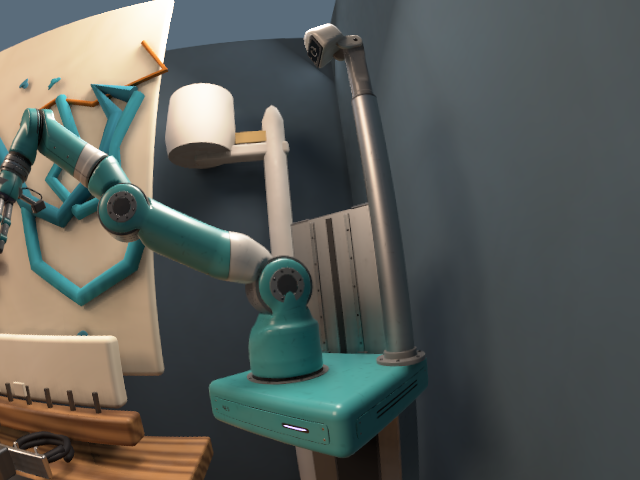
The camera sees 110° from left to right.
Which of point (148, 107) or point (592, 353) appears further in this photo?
point (148, 107)

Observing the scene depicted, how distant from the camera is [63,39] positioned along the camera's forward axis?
2.792 feet

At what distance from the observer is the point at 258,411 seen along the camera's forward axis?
440 mm

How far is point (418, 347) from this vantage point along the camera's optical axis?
3.446 ft

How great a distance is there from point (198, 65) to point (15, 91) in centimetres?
120.3

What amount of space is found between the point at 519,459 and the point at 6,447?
3.287 ft

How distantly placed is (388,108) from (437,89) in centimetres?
36.6

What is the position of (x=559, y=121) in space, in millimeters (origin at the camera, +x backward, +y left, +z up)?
(-403, -375, 186)

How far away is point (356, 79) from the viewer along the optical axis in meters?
0.618

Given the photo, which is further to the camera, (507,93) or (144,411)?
(144,411)

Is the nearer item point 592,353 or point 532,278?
point 592,353

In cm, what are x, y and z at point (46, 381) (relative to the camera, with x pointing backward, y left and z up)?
(-59.5, 70.3, -36.4)

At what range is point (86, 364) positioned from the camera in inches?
24.53

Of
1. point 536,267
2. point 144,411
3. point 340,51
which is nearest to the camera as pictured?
point 536,267

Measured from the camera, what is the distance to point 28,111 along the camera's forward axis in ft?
1.299

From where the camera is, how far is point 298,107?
6.000 ft

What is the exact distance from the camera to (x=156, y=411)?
1.465 metres

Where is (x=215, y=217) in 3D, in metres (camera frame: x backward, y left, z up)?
(-1.671, 0.544, 0.117)

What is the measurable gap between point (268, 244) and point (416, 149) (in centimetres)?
97.0

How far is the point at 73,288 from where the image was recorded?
725 mm

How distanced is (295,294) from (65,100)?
3.307 feet

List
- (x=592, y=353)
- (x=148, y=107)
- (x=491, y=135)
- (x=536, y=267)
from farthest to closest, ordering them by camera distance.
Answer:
(x=148, y=107) > (x=491, y=135) > (x=536, y=267) > (x=592, y=353)

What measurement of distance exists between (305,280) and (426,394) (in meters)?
0.731
